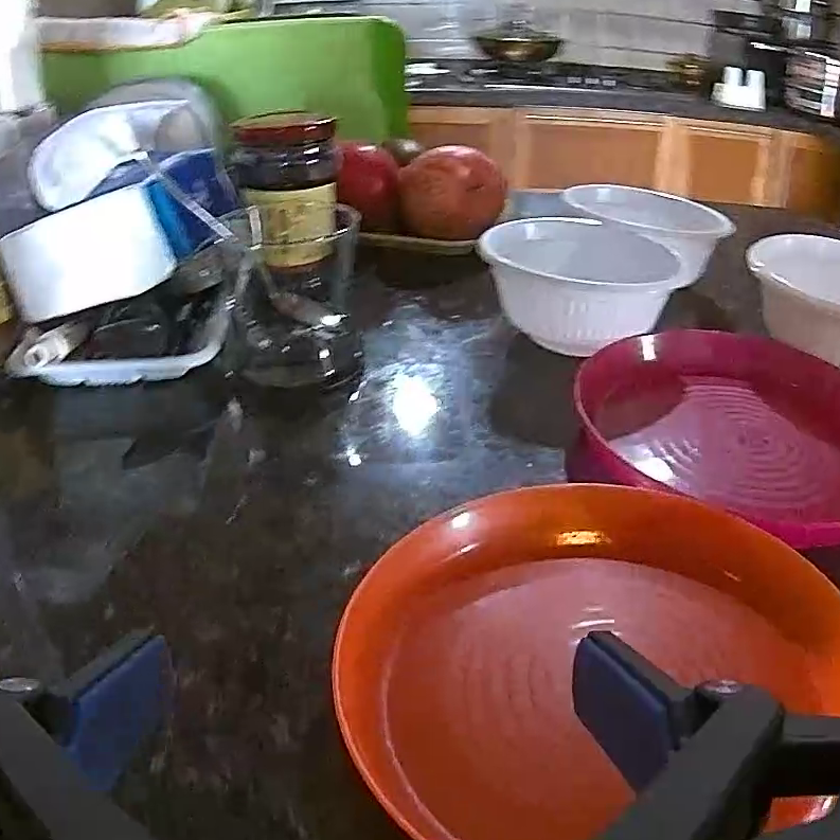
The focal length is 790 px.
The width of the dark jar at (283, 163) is 0.060 metres.
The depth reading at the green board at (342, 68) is 0.673 metres.
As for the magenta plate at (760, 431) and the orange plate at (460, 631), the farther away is the magenta plate.
